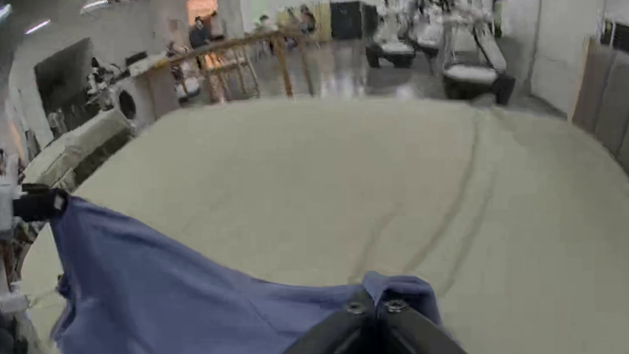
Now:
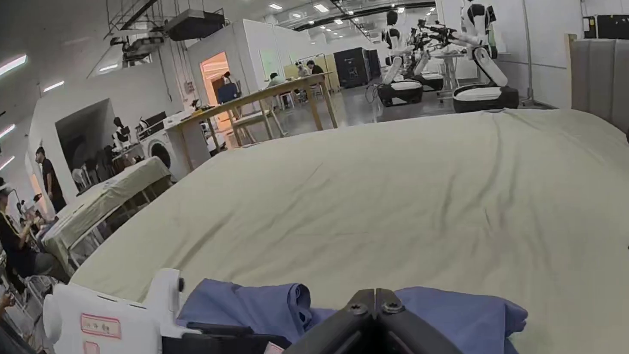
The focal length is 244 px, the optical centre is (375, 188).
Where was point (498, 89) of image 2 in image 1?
[493, 72]
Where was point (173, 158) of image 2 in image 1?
[138, 107]
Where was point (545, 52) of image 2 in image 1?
[555, 45]
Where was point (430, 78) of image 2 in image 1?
[424, 44]
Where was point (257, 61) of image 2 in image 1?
[247, 2]
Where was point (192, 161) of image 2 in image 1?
[157, 110]
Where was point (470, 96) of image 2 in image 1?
[461, 74]
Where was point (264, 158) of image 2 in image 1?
[199, 132]
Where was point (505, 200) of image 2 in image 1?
[438, 286]
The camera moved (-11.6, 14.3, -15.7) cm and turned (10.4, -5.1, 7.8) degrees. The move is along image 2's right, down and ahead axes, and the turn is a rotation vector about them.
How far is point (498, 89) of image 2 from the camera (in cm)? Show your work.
In image 1: (493, 72)
Lens distortion: too large to triangulate
Depth by eye ≈ 218.7 cm
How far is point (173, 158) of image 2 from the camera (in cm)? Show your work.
In image 1: (138, 107)
Lens distortion: too large to triangulate
Depth by eye ≈ 207.7 cm
